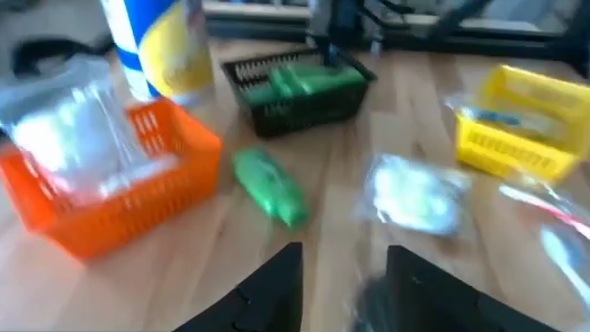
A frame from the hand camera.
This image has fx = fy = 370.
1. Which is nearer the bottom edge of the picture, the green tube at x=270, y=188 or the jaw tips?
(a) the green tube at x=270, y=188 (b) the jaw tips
b
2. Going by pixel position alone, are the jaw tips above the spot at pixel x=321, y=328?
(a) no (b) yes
b
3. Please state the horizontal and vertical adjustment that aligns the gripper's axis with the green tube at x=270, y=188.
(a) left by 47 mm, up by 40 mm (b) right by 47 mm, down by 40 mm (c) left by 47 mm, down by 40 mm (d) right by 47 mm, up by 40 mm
c
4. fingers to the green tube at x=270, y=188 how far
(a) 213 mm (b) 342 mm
a
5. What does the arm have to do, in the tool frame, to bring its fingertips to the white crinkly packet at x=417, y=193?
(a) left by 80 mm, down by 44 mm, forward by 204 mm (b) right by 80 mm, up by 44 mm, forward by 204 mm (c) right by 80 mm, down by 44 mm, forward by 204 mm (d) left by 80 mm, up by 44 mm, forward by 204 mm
c
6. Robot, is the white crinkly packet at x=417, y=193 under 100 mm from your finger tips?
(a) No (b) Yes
a
